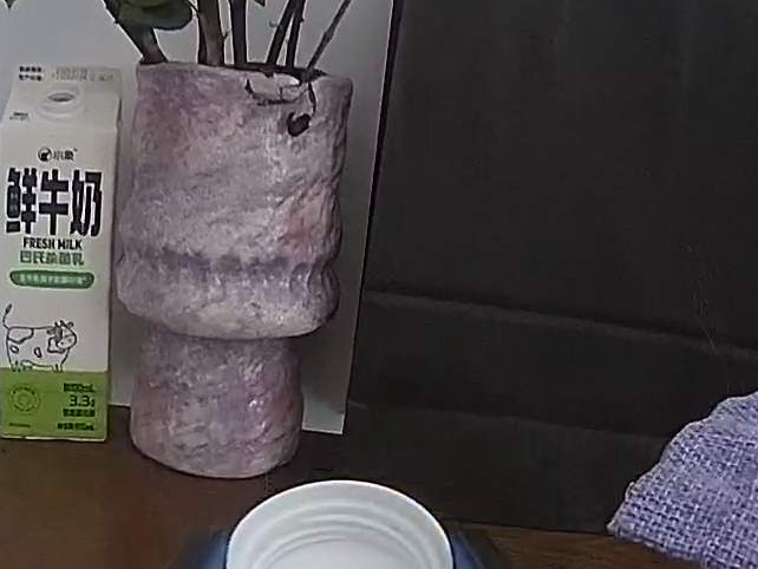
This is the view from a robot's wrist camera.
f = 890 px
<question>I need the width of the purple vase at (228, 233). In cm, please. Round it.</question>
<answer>Around 13 centimetres across.</answer>
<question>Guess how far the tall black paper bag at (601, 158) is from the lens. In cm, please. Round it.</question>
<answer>Roughly 46 centimetres.</answer>
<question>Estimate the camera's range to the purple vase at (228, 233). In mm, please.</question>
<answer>It's about 465 millimetres away.</answer>
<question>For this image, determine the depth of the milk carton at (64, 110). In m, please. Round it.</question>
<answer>0.49 metres from the camera.</answer>
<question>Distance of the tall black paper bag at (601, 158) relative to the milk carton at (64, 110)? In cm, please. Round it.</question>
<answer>Close to 31 centimetres.</answer>
